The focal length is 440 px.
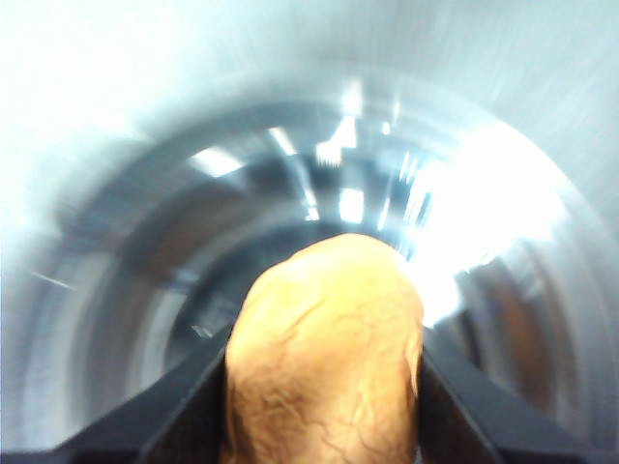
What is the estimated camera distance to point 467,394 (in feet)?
0.275

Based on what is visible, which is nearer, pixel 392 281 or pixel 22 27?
pixel 392 281

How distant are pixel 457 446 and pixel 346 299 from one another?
1.38 inches

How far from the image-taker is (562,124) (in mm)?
323

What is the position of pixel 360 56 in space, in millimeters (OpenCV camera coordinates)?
(34, -142, 357)

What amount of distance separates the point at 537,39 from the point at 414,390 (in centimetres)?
34.3

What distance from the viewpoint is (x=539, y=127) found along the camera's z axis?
32.4 cm

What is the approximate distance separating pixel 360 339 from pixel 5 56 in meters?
0.453

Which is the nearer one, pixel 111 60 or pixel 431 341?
pixel 431 341

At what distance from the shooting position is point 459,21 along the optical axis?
1.172ft

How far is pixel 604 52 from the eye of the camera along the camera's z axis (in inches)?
13.24

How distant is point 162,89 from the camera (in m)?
0.365

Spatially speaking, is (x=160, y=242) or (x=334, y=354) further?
(x=160, y=242)

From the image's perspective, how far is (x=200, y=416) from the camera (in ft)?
0.290

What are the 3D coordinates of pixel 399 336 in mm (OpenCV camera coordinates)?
(18, 24, 98)

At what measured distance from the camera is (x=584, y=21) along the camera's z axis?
1.135ft

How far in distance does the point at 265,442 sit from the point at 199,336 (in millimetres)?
167

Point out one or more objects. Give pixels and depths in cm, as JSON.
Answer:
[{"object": "potato", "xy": [324, 354], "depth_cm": 9.0}, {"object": "steamer", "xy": [144, 261], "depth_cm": 22.1}]
